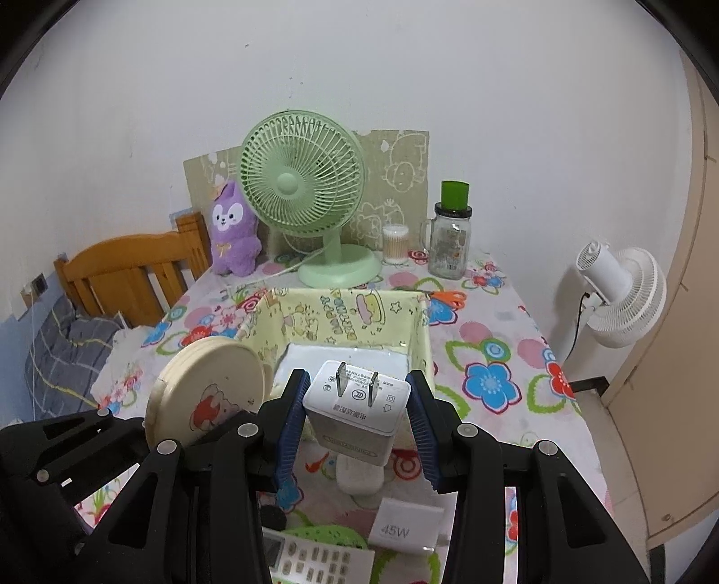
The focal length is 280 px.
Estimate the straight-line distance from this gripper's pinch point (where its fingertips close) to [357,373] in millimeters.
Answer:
20

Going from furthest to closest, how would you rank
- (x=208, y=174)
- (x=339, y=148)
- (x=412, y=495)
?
(x=208, y=174) → (x=339, y=148) → (x=412, y=495)

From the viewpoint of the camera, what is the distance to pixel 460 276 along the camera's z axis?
0.518 metres

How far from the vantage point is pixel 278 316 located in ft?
1.149

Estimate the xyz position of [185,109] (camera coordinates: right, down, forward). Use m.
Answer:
(-0.420, -0.486, 0.447)

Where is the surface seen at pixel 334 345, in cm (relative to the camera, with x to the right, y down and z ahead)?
(-3.1, 5.1, 37.1)

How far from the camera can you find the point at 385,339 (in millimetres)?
355

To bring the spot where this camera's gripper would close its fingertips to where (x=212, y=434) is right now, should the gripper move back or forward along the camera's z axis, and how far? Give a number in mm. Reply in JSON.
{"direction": "back", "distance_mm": 30}

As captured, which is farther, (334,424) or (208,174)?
(208,174)

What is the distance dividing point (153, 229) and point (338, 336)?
70.1 cm

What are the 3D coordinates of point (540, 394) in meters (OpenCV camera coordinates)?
(0.237, 0.112, 0.289)

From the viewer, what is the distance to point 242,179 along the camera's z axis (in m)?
0.404

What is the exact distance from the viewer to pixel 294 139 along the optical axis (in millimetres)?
329

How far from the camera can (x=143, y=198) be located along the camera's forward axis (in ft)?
1.901

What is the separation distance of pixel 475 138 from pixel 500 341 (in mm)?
440

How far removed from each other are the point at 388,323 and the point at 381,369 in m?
0.059

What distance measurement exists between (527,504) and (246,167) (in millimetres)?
493

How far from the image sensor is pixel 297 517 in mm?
201

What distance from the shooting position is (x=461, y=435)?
0.072 metres

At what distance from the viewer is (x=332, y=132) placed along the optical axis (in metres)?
0.329

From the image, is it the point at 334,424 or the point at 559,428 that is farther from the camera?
the point at 559,428

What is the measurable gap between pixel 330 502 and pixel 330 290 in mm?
239

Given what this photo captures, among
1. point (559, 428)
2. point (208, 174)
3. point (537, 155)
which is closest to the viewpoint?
point (559, 428)

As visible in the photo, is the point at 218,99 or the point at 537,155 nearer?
the point at 218,99

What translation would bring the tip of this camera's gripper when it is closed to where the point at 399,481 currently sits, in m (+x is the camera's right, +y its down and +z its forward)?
(0.040, 0.133, 0.100)

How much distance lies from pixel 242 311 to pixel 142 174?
21.89 inches

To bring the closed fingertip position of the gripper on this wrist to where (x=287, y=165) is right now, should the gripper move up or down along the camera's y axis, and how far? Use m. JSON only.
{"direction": "up", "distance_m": 0.240}
